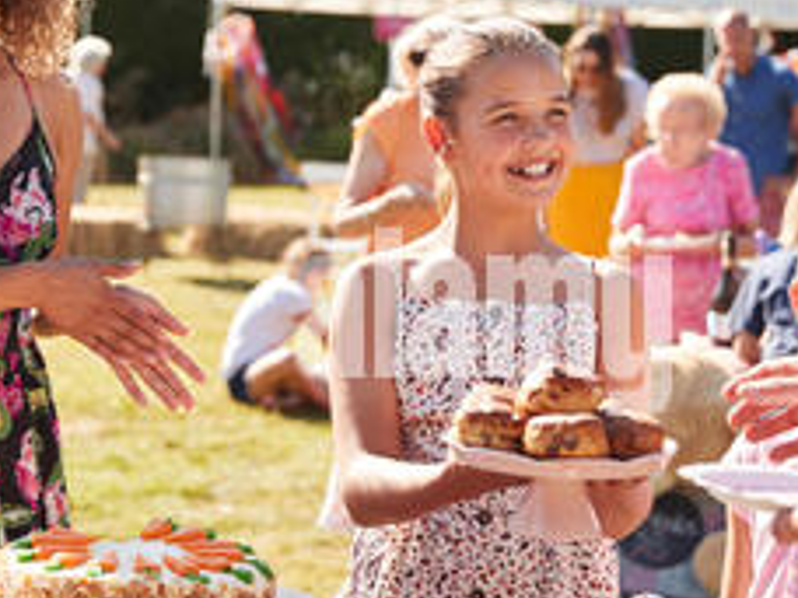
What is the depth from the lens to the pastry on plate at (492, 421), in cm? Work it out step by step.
Opposite edges: (453, 422), (523, 422)
Real span parallel to the image plane ≈ 9.3 cm
Apparent span = 523 − 453 = 70 px
Focal length ≈ 1710 px
Depth = focal length × real span / apparent span = 1710 × 9.3 / 70 = 227.2 cm
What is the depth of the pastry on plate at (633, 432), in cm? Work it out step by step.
Opposite edges: (605, 432), (665, 432)
Real span parallel to the image plane ≈ 7.8 cm
Apparent span = 665 − 605 = 60 px
Depth = focal length × real span / apparent span = 1710 × 7.8 / 60 = 222.3 cm
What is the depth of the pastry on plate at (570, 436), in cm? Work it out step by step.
Opposite edges: (521, 439), (608, 439)
Real span parallel to the image plane ≈ 11.2 cm
Apparent span = 608 − 521 = 87 px
Depth = focal length × real span / apparent span = 1710 × 11.2 / 87 = 220.1 cm
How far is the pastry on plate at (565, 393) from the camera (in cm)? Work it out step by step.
Opposite edges: (516, 392), (605, 387)
Real span parallel to the image plane ≈ 11.8 cm
Apparent span = √((605 − 516)² + (392 − 387)²) = 89 px
Depth = focal length × real span / apparent span = 1710 × 11.8 / 89 = 226.7 cm
